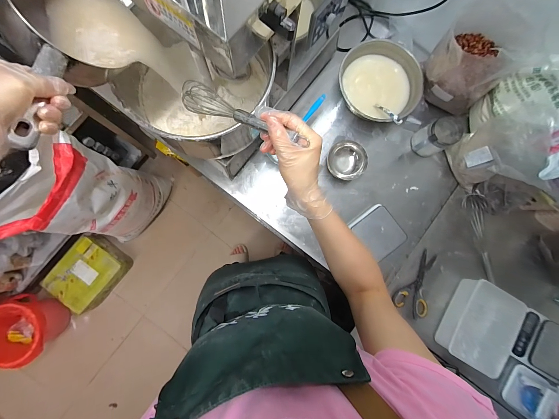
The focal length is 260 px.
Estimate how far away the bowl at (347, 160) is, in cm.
73.3
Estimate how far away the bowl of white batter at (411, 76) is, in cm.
74.7
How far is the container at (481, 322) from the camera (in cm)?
71.3
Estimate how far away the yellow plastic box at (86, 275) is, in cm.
136.9
